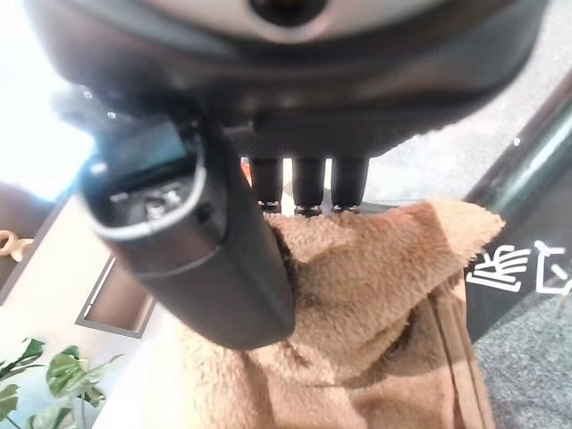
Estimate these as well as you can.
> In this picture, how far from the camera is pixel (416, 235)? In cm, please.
8.5
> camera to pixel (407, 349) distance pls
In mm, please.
105
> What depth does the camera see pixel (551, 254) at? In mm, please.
128
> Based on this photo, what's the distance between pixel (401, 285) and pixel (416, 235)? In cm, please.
1.6
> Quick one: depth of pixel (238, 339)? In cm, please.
7.6
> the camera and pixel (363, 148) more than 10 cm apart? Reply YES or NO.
NO
